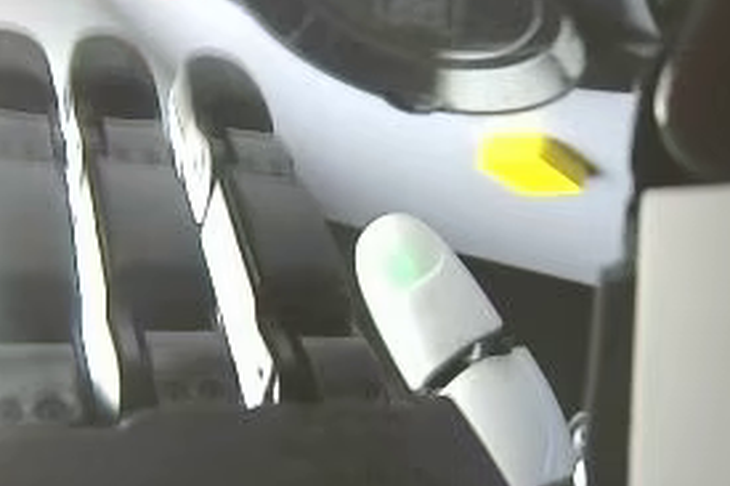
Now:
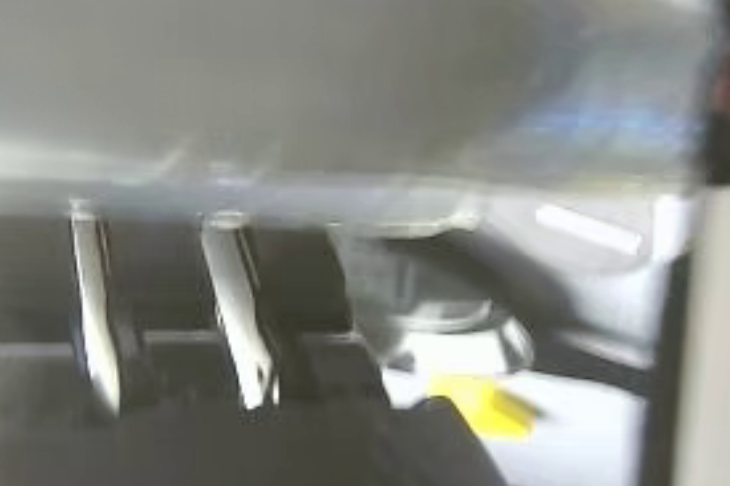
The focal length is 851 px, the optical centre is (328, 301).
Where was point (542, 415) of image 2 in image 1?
[595, 171]
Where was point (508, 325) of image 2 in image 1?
[559, 38]
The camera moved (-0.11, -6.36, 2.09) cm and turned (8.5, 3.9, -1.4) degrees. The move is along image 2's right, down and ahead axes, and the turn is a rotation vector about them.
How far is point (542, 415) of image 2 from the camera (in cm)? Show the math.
In image 1: (595, 171)
Lens distortion: small
With the camera's turn undone = (595, 171) rotated by (-8.5, -3.9, 1.4) degrees = (531, 305)
Disparity in y = 305 − 415 = -110 px
Pixels from centre = 305 − 301 = 4 px
Depth = (focal length × move down − pixels from centre × move ahead) / disparity = (851 × (-6.36) − 4 × 2.09) / (-110) = (-5412.36 − 8.36) / (-110) = -5420.72 / (-110) = 49.3 cm
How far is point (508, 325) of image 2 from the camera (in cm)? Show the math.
In image 1: (559, 38)
Lens distortion: small
With the camera's turn undone = (559, 38) rotated by (-8.5, -3.9, 1.4) degrees = (496, 179)
Disparity in y = 179 − 325 = -146 px
Pixels from centre = 179 − 301 = -122 px
Depth = (focal length × move down − pixels from centre × move ahead) / disparity = (851 × (-6.36) − (-122) × 2.09) / (-146) = (-5412.36 − (-254.98)) / (-146) = -5157.38 / (-146) = 35.3 cm
